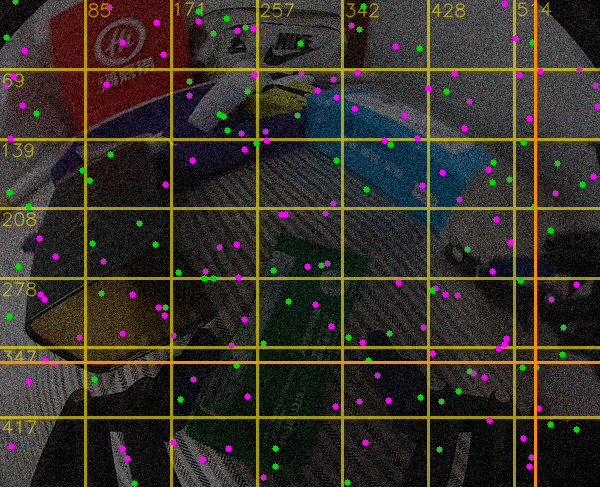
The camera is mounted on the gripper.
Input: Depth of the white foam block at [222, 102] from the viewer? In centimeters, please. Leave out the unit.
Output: 22
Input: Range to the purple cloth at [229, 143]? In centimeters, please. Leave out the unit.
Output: 19
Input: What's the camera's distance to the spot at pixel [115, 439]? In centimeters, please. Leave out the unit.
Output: 7
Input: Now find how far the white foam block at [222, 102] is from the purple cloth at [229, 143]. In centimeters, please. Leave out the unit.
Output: 7
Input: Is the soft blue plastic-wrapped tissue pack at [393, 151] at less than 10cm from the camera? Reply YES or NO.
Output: NO
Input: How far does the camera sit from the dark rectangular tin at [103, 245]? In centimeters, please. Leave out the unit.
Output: 7
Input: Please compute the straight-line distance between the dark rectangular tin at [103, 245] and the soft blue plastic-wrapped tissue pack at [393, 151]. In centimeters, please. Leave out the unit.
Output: 18
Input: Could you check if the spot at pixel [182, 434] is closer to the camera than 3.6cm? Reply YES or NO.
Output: NO
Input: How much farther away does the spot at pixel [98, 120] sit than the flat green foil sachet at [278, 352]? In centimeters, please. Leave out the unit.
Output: 17
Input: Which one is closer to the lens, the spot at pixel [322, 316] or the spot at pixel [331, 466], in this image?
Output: spot at pixel [331, 466]
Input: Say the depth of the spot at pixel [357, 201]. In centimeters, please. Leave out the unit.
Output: 19
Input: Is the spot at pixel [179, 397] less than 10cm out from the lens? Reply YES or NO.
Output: YES
